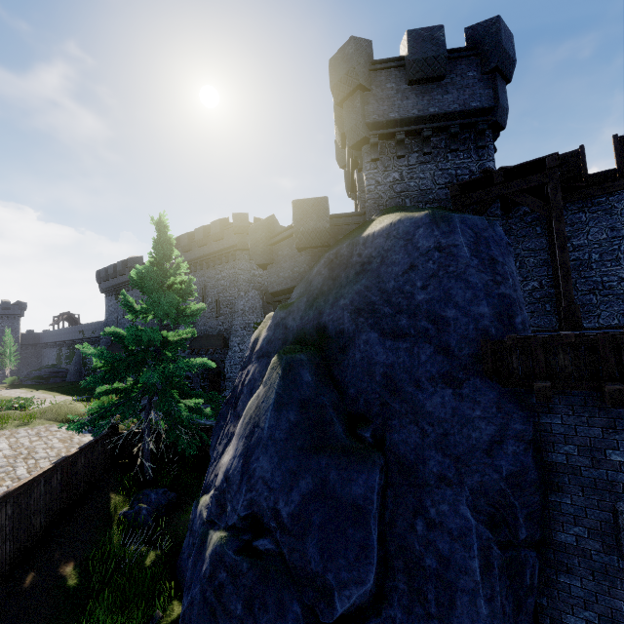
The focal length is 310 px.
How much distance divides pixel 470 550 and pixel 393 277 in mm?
6048

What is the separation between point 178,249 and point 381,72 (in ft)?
89.4

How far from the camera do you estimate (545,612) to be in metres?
6.16

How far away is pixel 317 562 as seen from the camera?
578cm

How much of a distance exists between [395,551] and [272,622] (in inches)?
100

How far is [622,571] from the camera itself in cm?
554

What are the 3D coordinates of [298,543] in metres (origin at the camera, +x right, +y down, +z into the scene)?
(-0.25, 4.43, 5.97)

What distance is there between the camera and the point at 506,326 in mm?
7270

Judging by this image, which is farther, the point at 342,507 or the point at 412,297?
the point at 412,297

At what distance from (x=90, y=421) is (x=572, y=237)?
18073mm

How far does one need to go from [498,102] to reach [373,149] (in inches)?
183

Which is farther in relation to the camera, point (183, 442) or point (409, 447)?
point (183, 442)

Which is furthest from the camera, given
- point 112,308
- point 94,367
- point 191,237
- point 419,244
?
point 112,308

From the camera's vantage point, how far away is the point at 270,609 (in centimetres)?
570

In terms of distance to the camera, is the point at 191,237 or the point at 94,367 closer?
the point at 94,367

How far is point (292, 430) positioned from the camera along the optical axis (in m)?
7.11

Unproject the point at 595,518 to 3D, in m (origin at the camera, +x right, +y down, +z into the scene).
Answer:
(5.23, 3.81, 5.77)

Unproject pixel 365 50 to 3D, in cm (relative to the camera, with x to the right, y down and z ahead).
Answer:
(205, -1010, 1204)

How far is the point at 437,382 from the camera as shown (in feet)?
22.8

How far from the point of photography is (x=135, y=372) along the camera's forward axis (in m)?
12.1

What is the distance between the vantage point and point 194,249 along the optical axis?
31656mm

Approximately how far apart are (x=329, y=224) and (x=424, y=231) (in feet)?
13.3

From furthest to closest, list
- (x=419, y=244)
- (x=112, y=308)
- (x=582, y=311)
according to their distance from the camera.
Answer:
1. (x=112, y=308)
2. (x=582, y=311)
3. (x=419, y=244)
